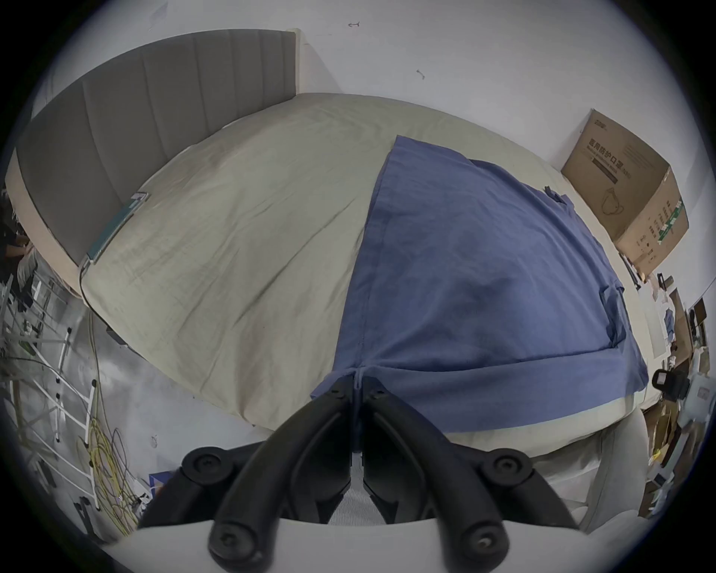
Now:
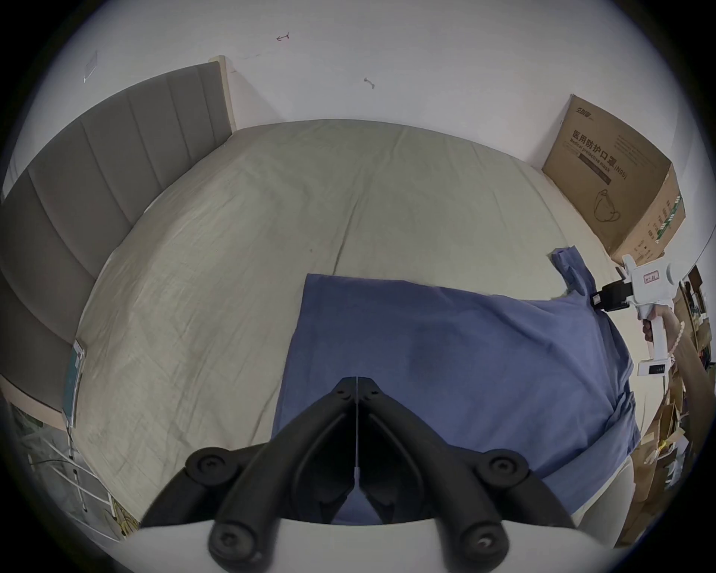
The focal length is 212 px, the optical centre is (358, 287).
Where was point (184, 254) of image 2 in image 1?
[280, 139]
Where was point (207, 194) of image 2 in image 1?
[292, 118]
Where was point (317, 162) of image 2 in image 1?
[381, 116]
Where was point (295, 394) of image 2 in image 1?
[380, 195]
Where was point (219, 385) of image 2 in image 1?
[317, 187]
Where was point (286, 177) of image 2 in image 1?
[359, 118]
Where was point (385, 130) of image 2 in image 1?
[430, 112]
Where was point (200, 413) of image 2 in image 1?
[294, 200]
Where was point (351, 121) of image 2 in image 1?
[402, 102]
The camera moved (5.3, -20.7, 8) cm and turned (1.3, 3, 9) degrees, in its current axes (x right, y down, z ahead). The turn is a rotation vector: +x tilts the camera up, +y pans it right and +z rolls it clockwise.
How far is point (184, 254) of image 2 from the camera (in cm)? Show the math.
Same point in image 1: (280, 139)
Lens distortion: too large to triangulate
Depth ~ 25.3 cm
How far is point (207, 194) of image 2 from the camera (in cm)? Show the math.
Same point in image 1: (292, 118)
Lens distortion: too large to triangulate
Depth ~ 34.5 cm
